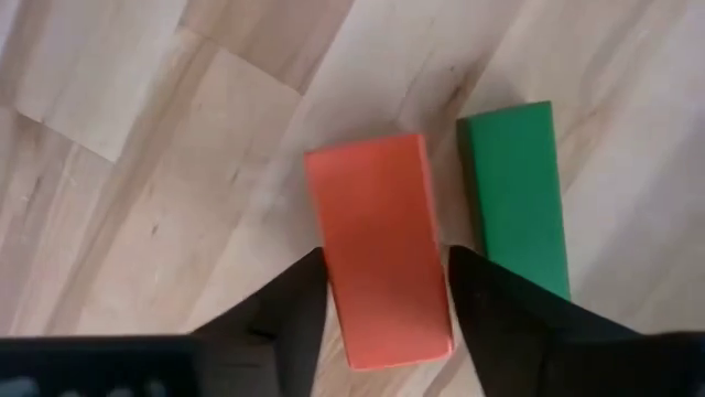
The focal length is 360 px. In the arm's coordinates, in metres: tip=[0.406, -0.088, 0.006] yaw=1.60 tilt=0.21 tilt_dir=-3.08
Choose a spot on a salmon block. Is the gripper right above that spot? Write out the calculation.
Salmon block: at (380, 259)
Going straight down, the gripper lands at: (392, 260)
Offset right in the image ≈ -0.005 m
Offset up in the image ≈ 0.006 m
Image right, in the arm's axes = (cos(yaw), sin(yaw)) = (cos(1.60), sin(1.60)) = (-0.029, 1.000)
Image up, in the arm's axes = (-sin(yaw), cos(yaw)) = (-1.000, -0.029)
Move = offset right * image right + offset up * image up = -0.005 * (-0.029, 1.000) + 0.006 * (-1.000, -0.029) = (-0.006, -0.005) m
Target = tip + move = (0.406, -0.088) + (-0.006, -0.005) = (0.400, -0.093) m
Distance to move = sqrt((-0.006)^2 + (-0.005)^2) = 0.008 m
Lined up (within 0.02 m)? 0.008 < 0.02, so yes
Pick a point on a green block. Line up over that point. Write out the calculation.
Green block: at (512, 192)
Going straight down, the gripper lands at: (392, 260)
Offset right in the image ≈ 0.035 m
Offset up in the image ≈ 0.021 m
Image right, in the arm's axes = (cos(yaw), sin(yaw)) = (cos(1.60), sin(1.60)) = (-0.029, 1.000)
Image up, in the arm's axes = (-sin(yaw), cos(yaw)) = (-1.000, -0.029)
Move = offset right * image right + offset up * image up = 0.035 * (-0.029, 1.000) + 0.021 * (-1.000, -0.029) = (-0.022, 0.034) m
Target = tip + move = (0.406, -0.088) + (-0.022, 0.034) = (0.384, -0.054) m
Distance to move = sqrt((-0.022)^2 + 0.034^2) = 0.040 m
Already lined up (within 0.02 m)? 0.040 >= 0.02, so no
